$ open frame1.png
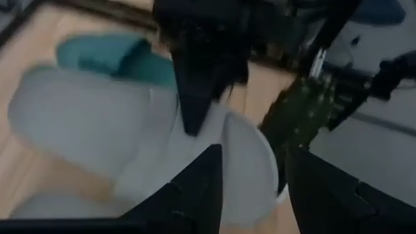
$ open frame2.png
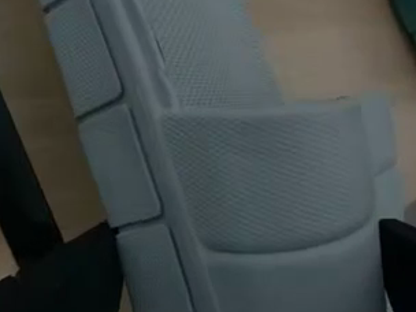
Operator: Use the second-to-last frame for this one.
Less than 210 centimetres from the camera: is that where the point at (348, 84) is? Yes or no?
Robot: yes
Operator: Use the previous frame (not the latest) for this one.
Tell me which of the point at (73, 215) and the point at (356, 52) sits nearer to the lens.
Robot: the point at (73, 215)
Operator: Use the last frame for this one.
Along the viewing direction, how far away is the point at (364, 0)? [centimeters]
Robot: ~22.3 centimetres
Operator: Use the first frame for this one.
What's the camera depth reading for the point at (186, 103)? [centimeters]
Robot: ~26.5 centimetres
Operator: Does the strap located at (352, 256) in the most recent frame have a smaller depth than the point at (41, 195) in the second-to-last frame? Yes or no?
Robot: yes
